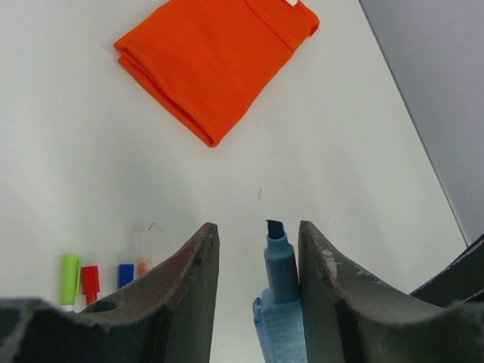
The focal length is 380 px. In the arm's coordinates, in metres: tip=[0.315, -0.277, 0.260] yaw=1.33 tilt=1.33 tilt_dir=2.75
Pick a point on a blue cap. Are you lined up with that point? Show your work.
Blue cap: at (125, 268)
Spot straight below the gripper: (258, 229)
Offset right in the picture ≈ -0.001 m
Offset up in the picture ≈ 0.022 m, after correcting for the viewing angle (in raw pixels, the point is below the landing spot)
Picture right, in the arm's axes = (cos(yaw), sin(yaw)) = (cos(1.33), sin(1.33)) = (0.238, 0.971)
Picture up, in the arm's axes = (-sin(yaw), cos(yaw)) = (-0.971, 0.238)
Move = offset right × picture right + offset up × picture up = -0.001 × (0.238, 0.971) + 0.022 × (-0.971, 0.238) = (-0.022, 0.004) m
Goal = tip + move = (0.315, -0.277) + (-0.022, 0.004) = (0.293, -0.273) m
Distance to move = √((-0.022)² + 0.004²) = 0.022 m
Lined up (within 0.02 m)? 0.022 ≥ 0.02, so no
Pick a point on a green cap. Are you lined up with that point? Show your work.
Green cap: at (70, 262)
Spot straight below the gripper: (258, 229)
Offset right in the picture ≈ -0.047 m
Offset up in the picture ≈ 0.024 m, after correcting for the viewing angle (in raw pixels, the point is below the landing spot)
Picture right, in the arm's axes = (cos(yaw), sin(yaw)) = (cos(1.33), sin(1.33)) = (0.238, 0.971)
Picture up, in the arm's axes = (-sin(yaw), cos(yaw)) = (-0.971, 0.238)
Move = offset right × picture right + offset up × picture up = -0.047 × (0.238, 0.971) + 0.024 × (-0.971, 0.238) = (-0.034, -0.040) m
Goal = tip + move = (0.315, -0.277) + (-0.034, -0.040) = (0.281, -0.317) m
Distance to move = √((-0.034)² + (-0.040)²) = 0.052 m
Lined up (within 0.02 m)? 0.052 ≥ 0.02, so no
